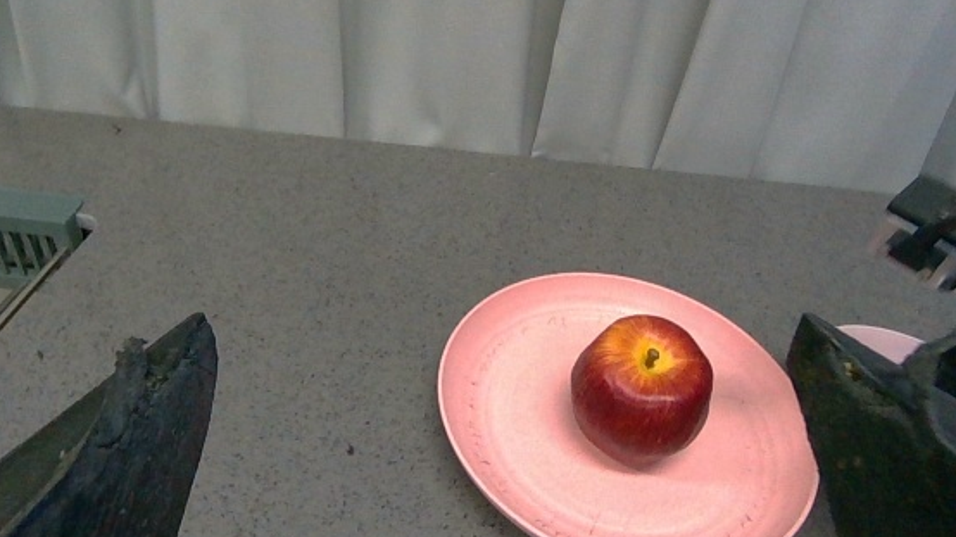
To come at the apple from its side facing away from the gripper, should you approach it from its right or left, in the camera's view? Answer in JSON.
Answer: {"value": "right"}
Would turning the camera right swing it toward or away from the apple? Answer in JSON.
Answer: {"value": "toward"}
If the two vertical halves of the frame changed places, would the part of the plate at x=711, y=511 be found to the left of the centre line? Answer in JSON.
Answer: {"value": "yes"}
